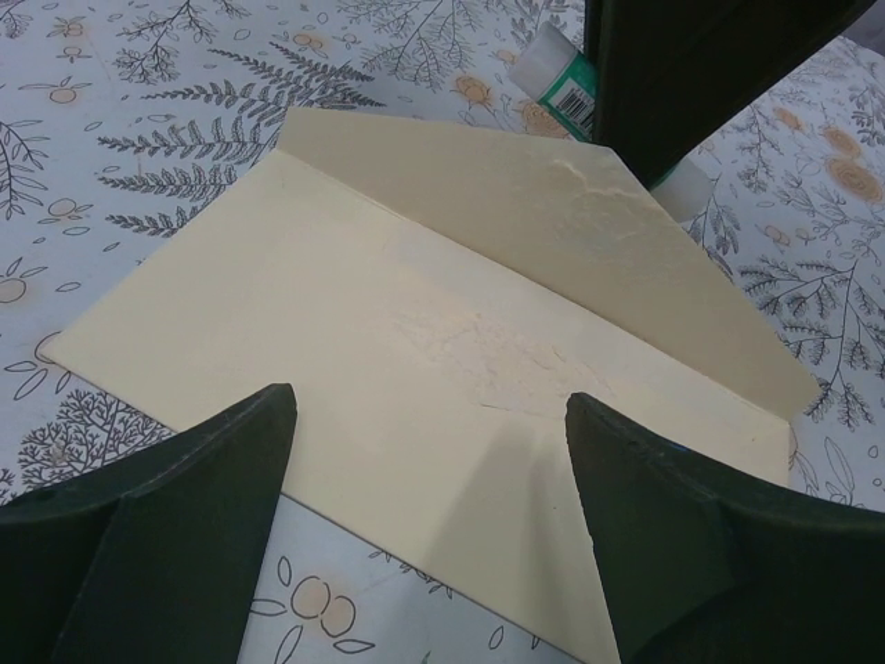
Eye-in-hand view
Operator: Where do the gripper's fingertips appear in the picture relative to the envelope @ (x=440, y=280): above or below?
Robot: below
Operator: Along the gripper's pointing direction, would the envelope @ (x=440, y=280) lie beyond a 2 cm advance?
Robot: yes
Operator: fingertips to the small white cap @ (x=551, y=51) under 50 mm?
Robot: no
